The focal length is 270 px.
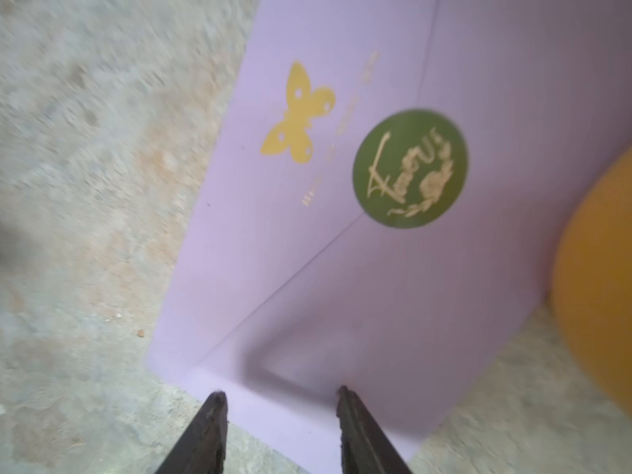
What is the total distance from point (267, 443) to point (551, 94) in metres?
0.15

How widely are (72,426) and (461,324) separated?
19.7 centimetres

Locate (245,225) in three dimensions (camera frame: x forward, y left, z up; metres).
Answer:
(0.095, 0.026, 0.004)

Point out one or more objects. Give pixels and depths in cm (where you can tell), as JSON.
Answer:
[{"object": "yellow box", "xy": [618, 286]}, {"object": "lilac envelope", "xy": [364, 286], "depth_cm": 9.5}]

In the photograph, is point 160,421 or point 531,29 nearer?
point 531,29

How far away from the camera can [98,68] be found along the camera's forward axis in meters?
0.09

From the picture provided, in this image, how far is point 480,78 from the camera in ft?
0.27

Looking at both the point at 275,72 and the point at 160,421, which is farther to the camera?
the point at 160,421

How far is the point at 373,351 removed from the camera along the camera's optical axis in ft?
0.32

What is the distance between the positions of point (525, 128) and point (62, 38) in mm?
155

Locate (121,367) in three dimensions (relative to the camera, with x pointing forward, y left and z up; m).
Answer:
(0.113, 0.094, -0.059)

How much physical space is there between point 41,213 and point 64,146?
32mm

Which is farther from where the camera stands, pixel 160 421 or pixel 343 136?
pixel 160 421

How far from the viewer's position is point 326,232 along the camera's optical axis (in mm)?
92

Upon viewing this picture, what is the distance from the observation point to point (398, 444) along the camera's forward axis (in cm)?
10.4

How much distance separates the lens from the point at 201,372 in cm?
10.8

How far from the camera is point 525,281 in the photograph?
3.54 inches

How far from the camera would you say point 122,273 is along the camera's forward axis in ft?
0.34
